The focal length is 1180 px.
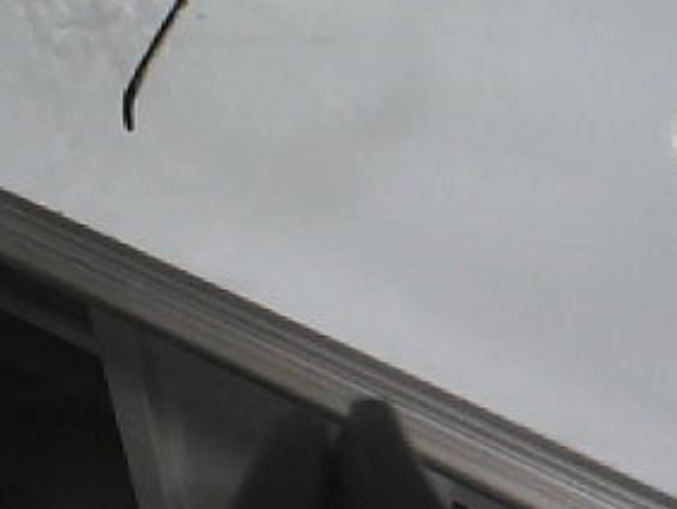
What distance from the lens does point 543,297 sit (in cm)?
29.0

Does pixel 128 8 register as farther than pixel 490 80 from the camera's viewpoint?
Yes

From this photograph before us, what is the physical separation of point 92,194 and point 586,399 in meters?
0.148

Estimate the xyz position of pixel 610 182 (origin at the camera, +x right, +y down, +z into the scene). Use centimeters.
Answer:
(6.5, -1.7, 28.0)

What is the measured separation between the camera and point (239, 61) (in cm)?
31.4

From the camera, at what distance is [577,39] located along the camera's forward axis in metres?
0.278

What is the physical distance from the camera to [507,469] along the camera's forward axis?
296 millimetres

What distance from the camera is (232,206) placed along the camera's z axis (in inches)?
12.61

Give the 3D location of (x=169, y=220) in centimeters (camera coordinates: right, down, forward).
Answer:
(-4.7, -0.9, 32.8)

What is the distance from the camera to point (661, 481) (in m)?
0.285

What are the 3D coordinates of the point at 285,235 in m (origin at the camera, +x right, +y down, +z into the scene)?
(-0.014, -0.005, 0.315)

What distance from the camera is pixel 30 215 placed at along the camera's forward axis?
345 mm

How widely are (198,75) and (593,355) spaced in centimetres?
12.7

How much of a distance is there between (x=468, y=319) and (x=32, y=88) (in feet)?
0.473

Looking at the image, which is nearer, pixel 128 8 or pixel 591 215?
pixel 591 215

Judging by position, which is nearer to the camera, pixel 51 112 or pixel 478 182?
pixel 478 182

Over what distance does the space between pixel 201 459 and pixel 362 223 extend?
0.721 ft

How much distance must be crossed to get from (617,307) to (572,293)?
0.44 inches

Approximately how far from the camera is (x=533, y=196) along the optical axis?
28.8 cm

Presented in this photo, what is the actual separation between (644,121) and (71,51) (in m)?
0.162

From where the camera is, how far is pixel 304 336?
31.6 cm
